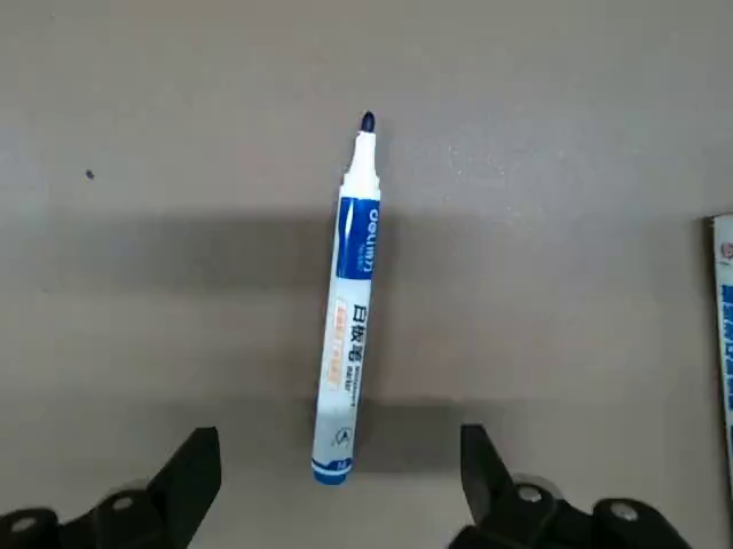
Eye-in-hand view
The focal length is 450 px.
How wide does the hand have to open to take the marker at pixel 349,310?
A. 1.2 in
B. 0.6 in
B
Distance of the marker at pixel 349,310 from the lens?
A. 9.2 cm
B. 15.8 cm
B
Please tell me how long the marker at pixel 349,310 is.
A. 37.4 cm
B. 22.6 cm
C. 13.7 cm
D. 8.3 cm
C
